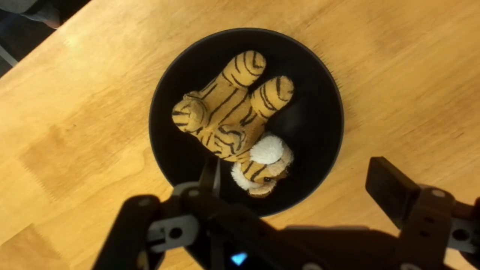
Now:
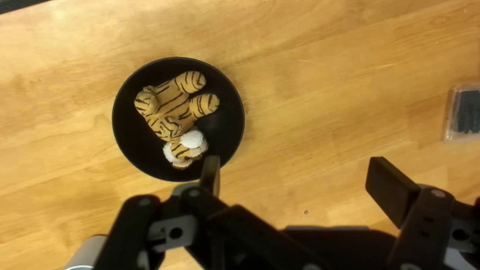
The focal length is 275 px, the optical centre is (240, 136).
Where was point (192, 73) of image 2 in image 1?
[242, 55]
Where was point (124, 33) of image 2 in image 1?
[147, 36]
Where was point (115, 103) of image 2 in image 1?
[150, 126]
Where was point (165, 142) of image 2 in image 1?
[231, 164]
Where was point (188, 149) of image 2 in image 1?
[265, 166]
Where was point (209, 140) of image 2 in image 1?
[292, 145]
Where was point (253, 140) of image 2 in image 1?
[358, 130]
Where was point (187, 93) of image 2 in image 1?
[245, 87]
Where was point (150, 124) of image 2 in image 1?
[205, 144]
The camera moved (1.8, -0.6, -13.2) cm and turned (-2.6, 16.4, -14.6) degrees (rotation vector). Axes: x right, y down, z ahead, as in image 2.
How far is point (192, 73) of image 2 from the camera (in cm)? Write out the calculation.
In image 1: (242, 55)
Lens distortion: small
Without the rotation = (242, 55) rotated by (2.6, -16.4, 14.6) degrees = (185, 32)
Parallax in y = 32 - 73 = -41 px
Pixels from centre = 32 - 136 = -104 px
Depth = (focal length * move down - pixels from centre * move ahead) / parallax = (275 * (-0.6) - (-104) * (-13.2)) / (-41) = (-165 - 1372.8) / (-41) = -1537.8 / (-41) = 37.5 cm
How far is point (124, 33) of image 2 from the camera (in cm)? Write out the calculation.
In image 1: (147, 36)
Lens distortion: small
Without the rotation = (147, 36) rotated by (2.6, -16.4, 14.6) degrees = (82, -28)
Parallax in y = -28 - 33 = -61 px
Pixels from centre = -28 - 136 = -164 px
Depth = (focal length * move down - pixels from centre * move ahead) / parallax = (275 * (-0.6) - (-164) * (-13.2)) / (-61) = (-165 - 2164.8) / (-61) = -2329.8 / (-61) = 38.2 cm
